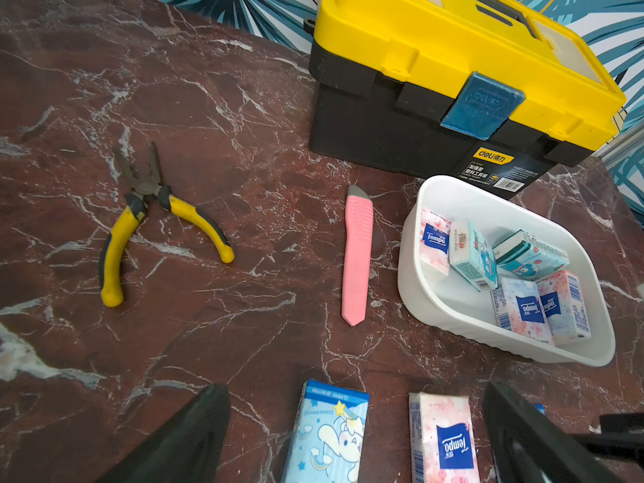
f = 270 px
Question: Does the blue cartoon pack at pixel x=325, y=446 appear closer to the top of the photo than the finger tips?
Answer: no

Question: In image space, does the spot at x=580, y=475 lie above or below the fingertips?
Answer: below

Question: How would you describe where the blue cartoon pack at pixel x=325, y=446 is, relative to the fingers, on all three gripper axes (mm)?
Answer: left: 22 / down: 124 / forward: 49

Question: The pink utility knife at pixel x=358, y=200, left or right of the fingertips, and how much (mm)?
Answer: right: 3

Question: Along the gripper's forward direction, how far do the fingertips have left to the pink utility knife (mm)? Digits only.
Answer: 250

